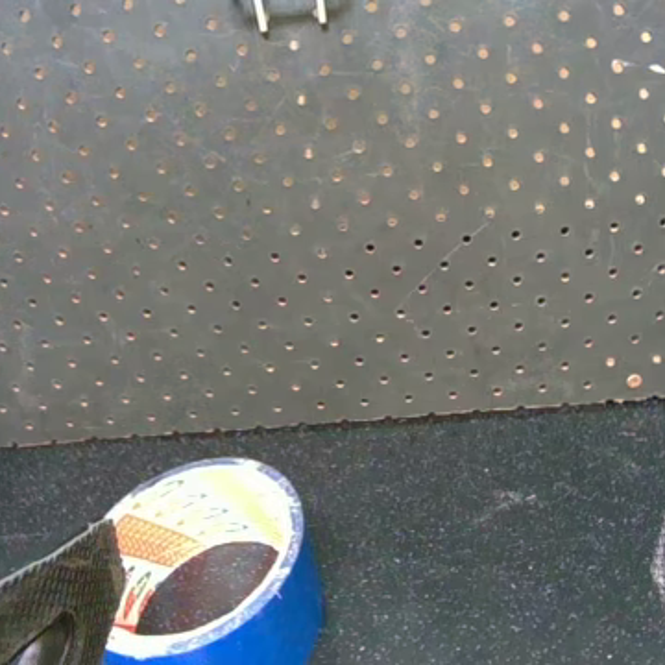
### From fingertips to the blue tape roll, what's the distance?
13.4 centimetres.

